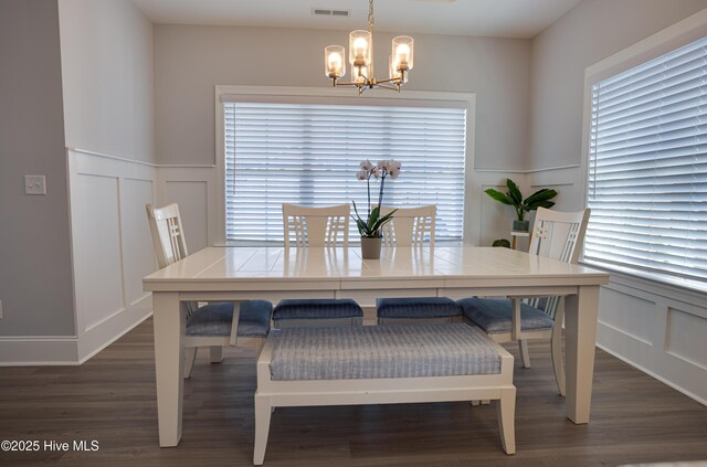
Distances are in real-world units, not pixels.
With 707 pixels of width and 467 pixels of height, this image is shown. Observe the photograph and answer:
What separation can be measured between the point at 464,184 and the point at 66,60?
345 centimetres

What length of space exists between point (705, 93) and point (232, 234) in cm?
376

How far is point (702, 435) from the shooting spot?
1.94 m

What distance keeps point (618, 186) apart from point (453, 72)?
196 centimetres

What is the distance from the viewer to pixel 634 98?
2.84 meters

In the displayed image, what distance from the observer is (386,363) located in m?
1.68

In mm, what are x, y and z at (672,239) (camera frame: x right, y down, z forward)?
(1929, 33, 2514)

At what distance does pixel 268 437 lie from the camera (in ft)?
6.25

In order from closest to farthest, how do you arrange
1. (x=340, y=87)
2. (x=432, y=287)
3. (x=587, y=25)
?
(x=432, y=287), (x=587, y=25), (x=340, y=87)

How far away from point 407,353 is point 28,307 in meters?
2.50

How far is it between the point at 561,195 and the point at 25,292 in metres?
4.13

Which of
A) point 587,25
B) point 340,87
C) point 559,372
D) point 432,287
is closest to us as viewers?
point 432,287

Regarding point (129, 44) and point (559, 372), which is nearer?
point (559, 372)

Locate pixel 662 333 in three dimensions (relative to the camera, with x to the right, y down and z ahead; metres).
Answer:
(1.90, 0.62, 2.56)

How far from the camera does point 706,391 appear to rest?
226 cm

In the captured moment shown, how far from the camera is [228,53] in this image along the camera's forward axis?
3.97m

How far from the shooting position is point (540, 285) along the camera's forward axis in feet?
6.01

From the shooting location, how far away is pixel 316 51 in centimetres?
402

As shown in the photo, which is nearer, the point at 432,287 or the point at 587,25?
the point at 432,287

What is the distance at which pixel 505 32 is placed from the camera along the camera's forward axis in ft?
13.3

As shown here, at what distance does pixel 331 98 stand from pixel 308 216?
5.45 ft

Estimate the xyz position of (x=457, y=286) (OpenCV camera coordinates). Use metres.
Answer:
(0.45, 0.23, 1.77)

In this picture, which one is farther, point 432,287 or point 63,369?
point 63,369
